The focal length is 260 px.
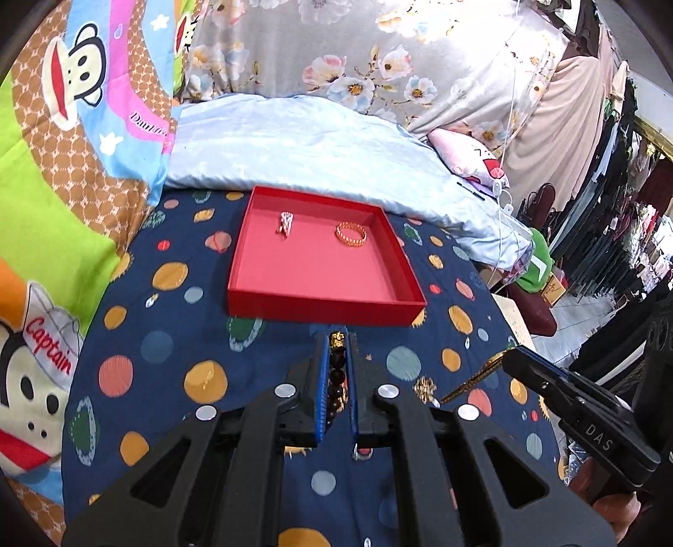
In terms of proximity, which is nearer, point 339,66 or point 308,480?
point 308,480

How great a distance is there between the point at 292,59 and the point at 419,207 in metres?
0.903

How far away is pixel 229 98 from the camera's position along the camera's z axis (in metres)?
0.829

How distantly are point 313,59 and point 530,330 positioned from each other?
1.653 metres

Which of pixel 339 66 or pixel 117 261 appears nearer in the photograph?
pixel 117 261

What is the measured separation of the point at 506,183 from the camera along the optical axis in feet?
3.479

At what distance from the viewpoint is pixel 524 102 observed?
856 mm

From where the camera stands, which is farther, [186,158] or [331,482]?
[186,158]

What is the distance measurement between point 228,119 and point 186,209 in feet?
1.597

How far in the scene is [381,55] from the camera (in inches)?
33.13

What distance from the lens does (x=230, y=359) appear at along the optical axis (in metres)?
0.246

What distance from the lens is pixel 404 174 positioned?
0.744m

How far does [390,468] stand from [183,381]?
0.227m

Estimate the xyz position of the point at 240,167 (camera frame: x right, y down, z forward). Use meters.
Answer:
(-0.194, -0.214, 0.469)

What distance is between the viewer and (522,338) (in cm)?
81.0

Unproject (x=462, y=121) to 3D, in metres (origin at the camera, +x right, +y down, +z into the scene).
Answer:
(0.661, -0.794, 1.070)

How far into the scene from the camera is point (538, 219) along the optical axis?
1.121 metres

